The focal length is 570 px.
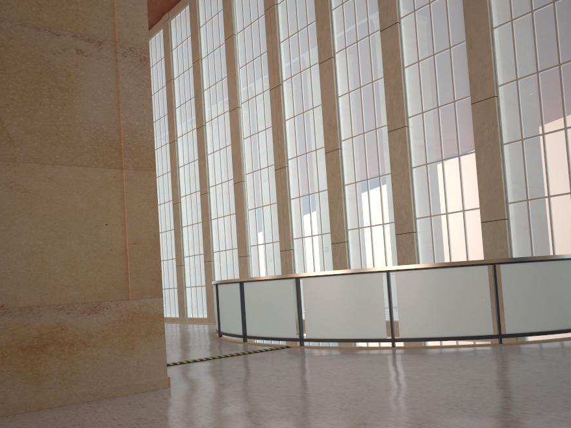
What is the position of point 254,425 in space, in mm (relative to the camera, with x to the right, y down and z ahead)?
(-338, 2337, 6203)

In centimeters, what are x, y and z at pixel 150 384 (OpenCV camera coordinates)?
(-213, 269, 889)

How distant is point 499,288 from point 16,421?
13.0 meters

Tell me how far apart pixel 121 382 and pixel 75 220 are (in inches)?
101

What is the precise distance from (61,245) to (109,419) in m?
2.77

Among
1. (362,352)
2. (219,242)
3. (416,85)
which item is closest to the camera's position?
(362,352)

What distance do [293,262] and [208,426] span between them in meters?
17.6

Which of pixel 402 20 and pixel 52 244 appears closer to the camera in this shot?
pixel 52 244

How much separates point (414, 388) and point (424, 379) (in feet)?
2.26

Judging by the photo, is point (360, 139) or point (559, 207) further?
point (360, 139)

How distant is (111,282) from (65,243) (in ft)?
2.98

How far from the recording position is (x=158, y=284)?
30.4ft

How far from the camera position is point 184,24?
3222 cm

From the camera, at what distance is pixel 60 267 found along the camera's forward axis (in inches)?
331

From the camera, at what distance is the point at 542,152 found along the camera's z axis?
50.7 feet

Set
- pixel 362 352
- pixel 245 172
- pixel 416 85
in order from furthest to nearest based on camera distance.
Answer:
1. pixel 245 172
2. pixel 416 85
3. pixel 362 352

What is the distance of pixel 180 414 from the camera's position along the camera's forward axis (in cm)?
705

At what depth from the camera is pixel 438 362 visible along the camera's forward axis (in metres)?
9.88

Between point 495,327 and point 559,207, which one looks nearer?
point 559,207

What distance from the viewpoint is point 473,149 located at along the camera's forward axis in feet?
56.3

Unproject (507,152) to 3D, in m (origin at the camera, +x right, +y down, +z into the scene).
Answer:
(6.25, -1.72, 16.29)

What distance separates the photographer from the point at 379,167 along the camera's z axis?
20.2m

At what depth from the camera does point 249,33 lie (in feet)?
88.6
